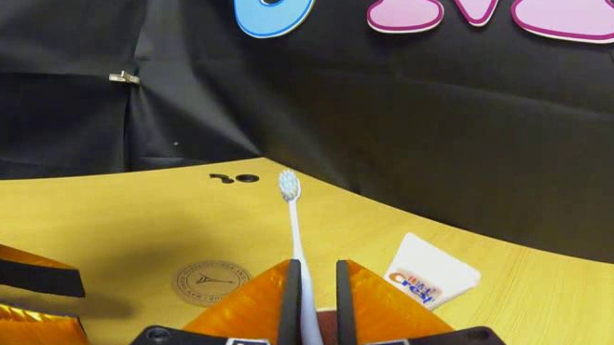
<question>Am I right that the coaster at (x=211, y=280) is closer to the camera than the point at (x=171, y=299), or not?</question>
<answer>No</answer>
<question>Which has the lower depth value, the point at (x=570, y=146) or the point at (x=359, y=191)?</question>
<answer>The point at (x=570, y=146)</answer>
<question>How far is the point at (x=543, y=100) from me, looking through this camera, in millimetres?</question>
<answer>Approx. 255 mm</answer>
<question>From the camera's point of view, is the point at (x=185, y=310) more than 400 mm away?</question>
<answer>No</answer>
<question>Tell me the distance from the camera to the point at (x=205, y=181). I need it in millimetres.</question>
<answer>Approx. 626 mm</answer>
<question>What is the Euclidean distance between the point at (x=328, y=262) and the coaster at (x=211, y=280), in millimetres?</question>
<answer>Approx. 136 mm</answer>
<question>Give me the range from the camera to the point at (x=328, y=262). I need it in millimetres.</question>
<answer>Approx. 344 mm</answer>
